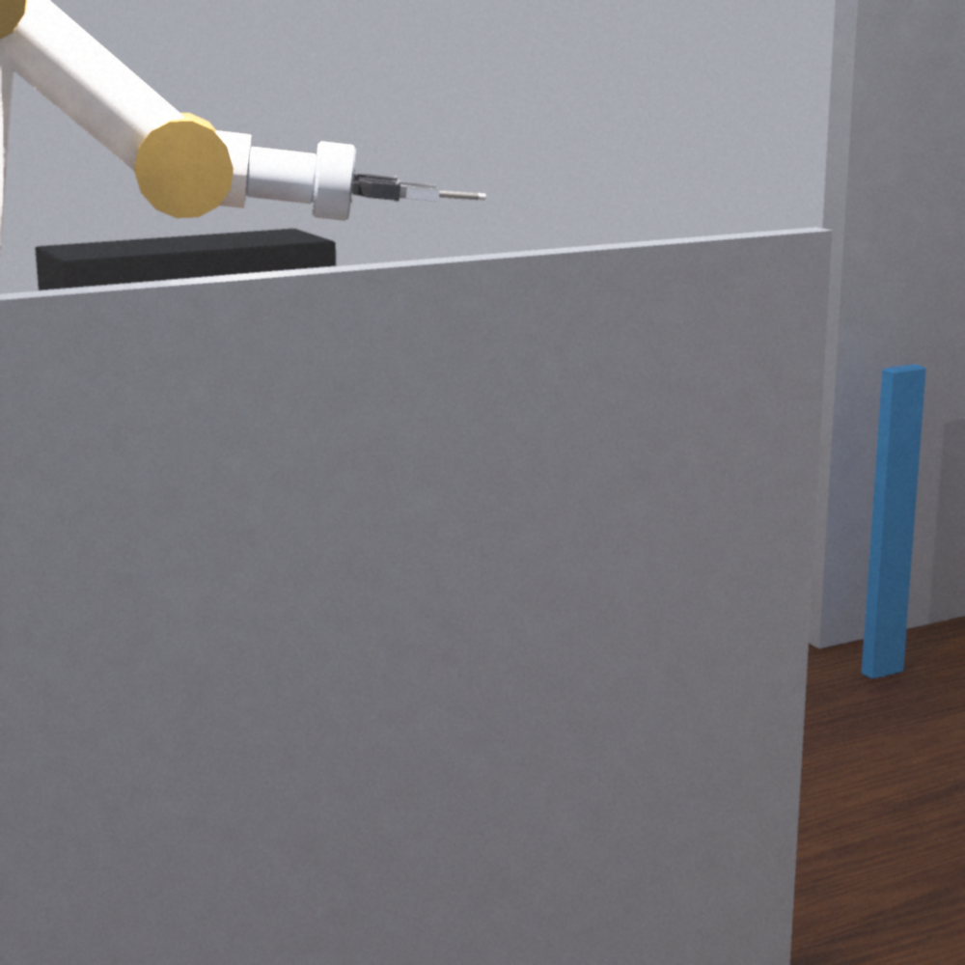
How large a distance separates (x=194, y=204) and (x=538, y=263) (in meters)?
0.708

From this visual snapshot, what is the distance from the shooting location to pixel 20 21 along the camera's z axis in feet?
5.473

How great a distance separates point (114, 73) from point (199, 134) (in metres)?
0.105

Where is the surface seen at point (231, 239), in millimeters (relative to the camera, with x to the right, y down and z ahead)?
(-553, -534, 3641)

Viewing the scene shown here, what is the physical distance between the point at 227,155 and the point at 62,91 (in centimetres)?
17.9

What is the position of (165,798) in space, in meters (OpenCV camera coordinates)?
(-0.216, 0.215, 1.126)

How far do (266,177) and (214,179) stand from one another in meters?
0.060

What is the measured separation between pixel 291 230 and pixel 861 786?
1810 millimetres

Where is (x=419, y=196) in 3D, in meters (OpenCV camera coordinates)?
(-0.069, -0.312, 1.805)

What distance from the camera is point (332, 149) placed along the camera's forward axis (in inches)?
70.55

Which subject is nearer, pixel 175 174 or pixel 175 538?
pixel 175 538

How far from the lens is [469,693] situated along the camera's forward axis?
1.221 metres

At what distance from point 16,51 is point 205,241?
193.8cm

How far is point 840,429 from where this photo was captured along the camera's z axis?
10.893 ft

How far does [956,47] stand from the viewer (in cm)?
321.4

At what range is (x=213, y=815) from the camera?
45.15 inches

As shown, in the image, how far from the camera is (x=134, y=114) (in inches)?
68.13

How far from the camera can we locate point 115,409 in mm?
1040

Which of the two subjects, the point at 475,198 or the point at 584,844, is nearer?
the point at 584,844

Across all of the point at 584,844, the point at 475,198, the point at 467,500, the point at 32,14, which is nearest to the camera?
the point at 467,500

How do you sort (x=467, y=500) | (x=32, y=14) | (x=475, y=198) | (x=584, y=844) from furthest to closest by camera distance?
(x=475, y=198)
(x=32, y=14)
(x=584, y=844)
(x=467, y=500)

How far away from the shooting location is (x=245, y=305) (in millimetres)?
1064

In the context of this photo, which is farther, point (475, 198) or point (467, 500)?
point (475, 198)
